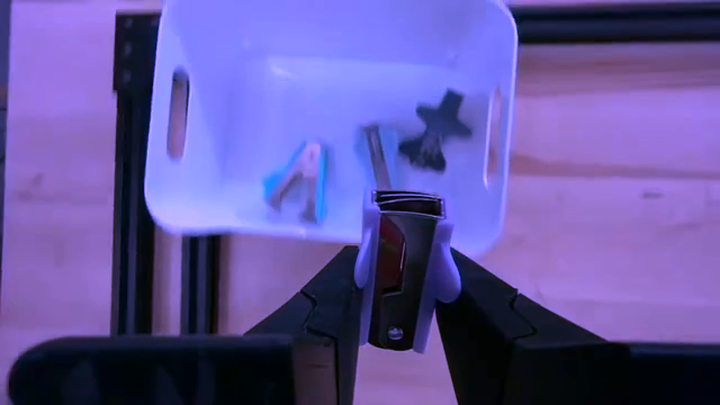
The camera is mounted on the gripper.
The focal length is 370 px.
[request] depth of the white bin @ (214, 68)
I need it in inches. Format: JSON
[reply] {"result_in": 10}
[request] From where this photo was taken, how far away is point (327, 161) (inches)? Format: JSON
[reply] {"result_in": 11}
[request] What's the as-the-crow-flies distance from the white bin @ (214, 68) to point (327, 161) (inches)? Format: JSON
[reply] {"result_in": 4}
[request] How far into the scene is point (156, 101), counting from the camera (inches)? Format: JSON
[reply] {"result_in": 8}
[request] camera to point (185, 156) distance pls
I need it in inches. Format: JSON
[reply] {"result_in": 9}
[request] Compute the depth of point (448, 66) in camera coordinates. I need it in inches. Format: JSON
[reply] {"result_in": 11}
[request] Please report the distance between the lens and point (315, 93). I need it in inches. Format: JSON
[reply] {"result_in": 11}
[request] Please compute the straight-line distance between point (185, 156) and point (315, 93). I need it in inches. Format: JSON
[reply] {"result_in": 4}
